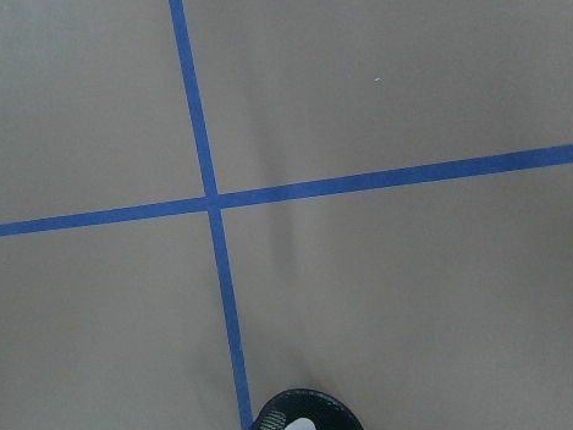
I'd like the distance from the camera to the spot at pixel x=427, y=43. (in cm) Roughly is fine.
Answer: 33 cm.
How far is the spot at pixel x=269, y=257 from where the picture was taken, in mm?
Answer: I'd estimate 379 mm.
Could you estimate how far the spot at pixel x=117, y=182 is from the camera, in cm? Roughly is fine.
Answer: That's 42 cm.
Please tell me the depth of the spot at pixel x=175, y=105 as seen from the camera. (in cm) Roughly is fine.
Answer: 39 cm, roughly.
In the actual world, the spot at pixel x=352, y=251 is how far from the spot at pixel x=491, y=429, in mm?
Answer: It's about 134 mm.
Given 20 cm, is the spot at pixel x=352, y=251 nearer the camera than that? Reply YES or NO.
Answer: NO
